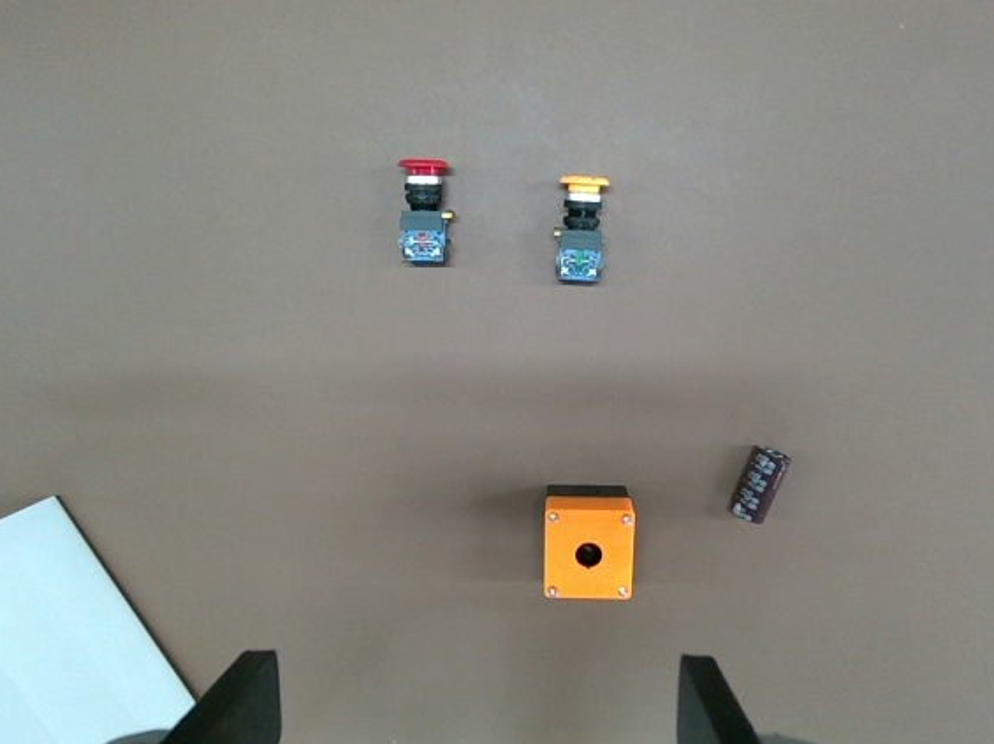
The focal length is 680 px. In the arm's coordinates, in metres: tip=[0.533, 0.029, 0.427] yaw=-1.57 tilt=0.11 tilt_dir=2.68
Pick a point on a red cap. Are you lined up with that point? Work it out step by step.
Red cap: pixel (417, 166)
Going straight down, the gripper lands at: (537, 386)
Gap right in the image ≈ -0.089 m
Gap up in the image ≈ 0.177 m
Image right, in the arm's axes = (cos(yaw), sin(yaw)) = (cos(-1.57), sin(-1.57)) = (0.001, -1.000)
Image up, in the arm's axes = (-sin(yaw), cos(yaw)) = (1.000, 0.001)
Move = gap right × image right + gap up × image up = -0.089 × (0.001, -1.000) + 0.177 × (1.000, 0.001) = (0.177, 0.089) m
Target = tip + move = (0.533, 0.029) + (0.177, 0.089) = (0.710, 0.118) m
Length of the move = √(0.177² + 0.089²) = 0.198 m
Lined up (within 0.02 m)? 0.198 ≥ 0.02, so no
